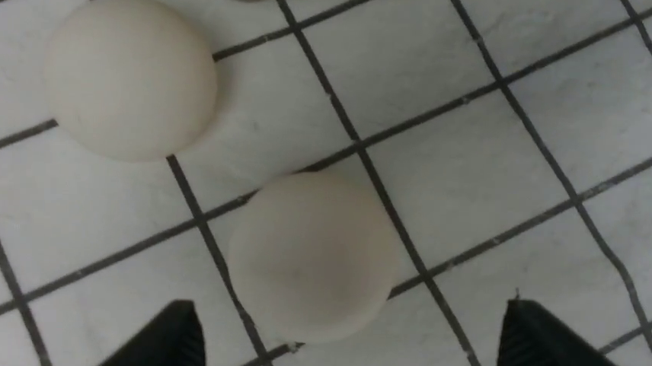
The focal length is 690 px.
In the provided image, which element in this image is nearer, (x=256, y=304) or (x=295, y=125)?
(x=256, y=304)

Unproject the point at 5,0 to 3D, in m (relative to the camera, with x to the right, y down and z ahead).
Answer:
(-0.089, -0.051, 0.194)

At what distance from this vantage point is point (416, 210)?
0.625ft

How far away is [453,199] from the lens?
19.2 centimetres

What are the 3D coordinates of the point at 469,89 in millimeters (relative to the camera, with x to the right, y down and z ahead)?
(42, -28, 201)

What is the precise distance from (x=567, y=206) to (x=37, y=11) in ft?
0.521

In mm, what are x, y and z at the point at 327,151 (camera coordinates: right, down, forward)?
(1, -9, 192)

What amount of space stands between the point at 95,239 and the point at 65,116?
0.033 metres

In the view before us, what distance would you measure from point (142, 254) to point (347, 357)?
6.0 cm

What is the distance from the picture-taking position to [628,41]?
8.27 inches

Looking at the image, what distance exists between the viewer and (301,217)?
0.156 m

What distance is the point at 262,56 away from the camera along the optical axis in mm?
196

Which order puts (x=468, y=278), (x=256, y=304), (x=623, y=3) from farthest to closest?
(x=623, y=3), (x=468, y=278), (x=256, y=304)

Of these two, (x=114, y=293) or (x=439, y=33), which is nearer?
(x=114, y=293)

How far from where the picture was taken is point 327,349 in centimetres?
17.9

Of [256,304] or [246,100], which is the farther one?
[246,100]

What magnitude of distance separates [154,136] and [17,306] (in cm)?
5.5

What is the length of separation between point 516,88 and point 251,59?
0.078 metres

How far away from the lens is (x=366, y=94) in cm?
19.7

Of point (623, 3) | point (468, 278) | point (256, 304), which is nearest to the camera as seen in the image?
point (256, 304)

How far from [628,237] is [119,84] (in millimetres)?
143

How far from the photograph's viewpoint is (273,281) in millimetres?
161

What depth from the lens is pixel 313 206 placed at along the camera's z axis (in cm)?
15.6
